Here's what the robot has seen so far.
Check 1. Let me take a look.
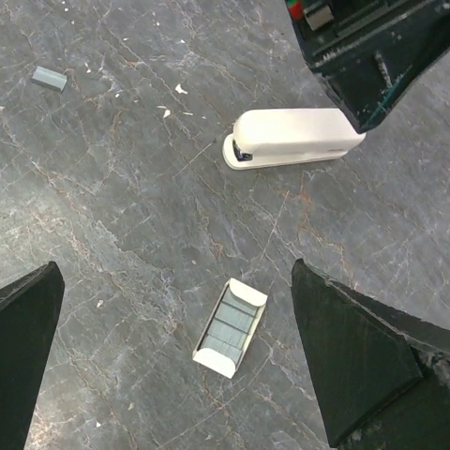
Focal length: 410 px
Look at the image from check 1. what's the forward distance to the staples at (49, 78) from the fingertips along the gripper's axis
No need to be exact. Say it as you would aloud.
Two hundred eleven millimetres
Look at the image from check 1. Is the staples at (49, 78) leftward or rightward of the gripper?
Left
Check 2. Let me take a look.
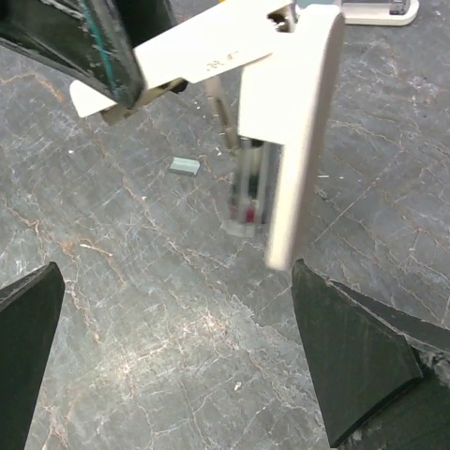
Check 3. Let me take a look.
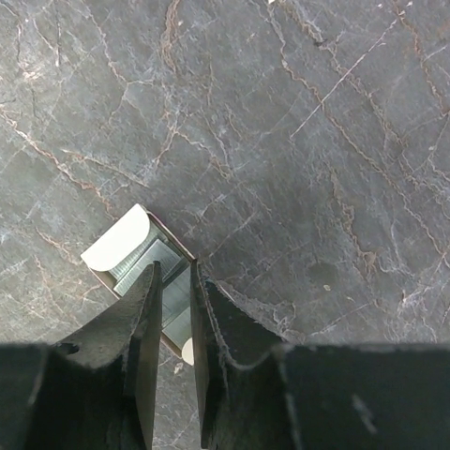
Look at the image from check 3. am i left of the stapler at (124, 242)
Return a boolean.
False
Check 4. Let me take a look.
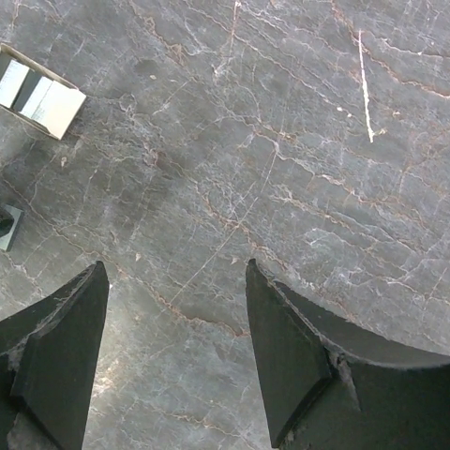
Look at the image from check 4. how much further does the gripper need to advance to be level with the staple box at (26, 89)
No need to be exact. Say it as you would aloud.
One hundred twenty-nine millimetres
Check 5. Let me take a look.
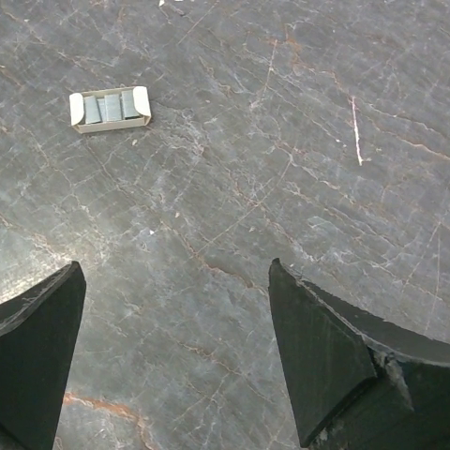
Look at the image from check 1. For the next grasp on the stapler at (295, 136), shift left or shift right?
Right
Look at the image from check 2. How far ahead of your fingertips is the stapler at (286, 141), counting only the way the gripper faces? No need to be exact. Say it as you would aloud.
Twenty-seven millimetres
